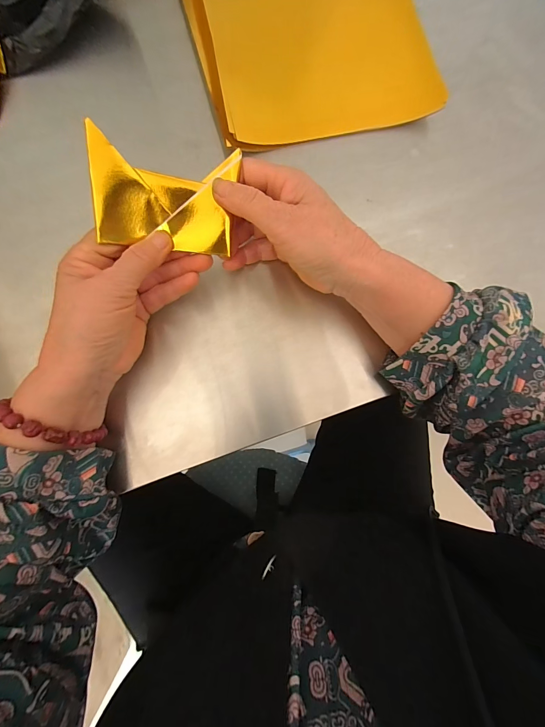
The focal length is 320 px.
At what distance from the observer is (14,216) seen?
1.029 feet

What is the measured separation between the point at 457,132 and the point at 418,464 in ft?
1.305

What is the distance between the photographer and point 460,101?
0.330 meters

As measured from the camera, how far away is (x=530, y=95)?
0.331m

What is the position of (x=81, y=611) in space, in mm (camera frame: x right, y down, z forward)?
(-154, 200, 259)

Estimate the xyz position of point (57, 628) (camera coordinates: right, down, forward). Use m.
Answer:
(-0.157, 0.194, 0.235)

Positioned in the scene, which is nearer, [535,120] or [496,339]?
[496,339]

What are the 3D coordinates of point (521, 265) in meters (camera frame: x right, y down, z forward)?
(0.238, -0.094, 0.307)

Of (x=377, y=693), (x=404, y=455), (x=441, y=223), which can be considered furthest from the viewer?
(x=404, y=455)

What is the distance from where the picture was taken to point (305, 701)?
186 millimetres

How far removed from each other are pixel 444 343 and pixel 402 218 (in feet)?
0.484

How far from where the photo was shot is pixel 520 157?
0.322m

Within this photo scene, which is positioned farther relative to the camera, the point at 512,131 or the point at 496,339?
the point at 512,131

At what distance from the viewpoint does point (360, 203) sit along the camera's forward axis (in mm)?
311

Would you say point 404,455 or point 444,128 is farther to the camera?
point 404,455

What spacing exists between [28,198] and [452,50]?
1.527ft

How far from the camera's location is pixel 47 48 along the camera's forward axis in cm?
32.8

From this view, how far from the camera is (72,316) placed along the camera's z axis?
0.684 ft

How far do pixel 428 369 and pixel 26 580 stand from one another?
0.321 m

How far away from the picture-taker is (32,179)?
12.56 inches

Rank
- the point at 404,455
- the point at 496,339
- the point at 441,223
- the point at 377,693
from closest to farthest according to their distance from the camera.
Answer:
the point at 496,339, the point at 441,223, the point at 377,693, the point at 404,455

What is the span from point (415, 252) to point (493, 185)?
0.352 ft

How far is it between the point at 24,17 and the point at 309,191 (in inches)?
14.53
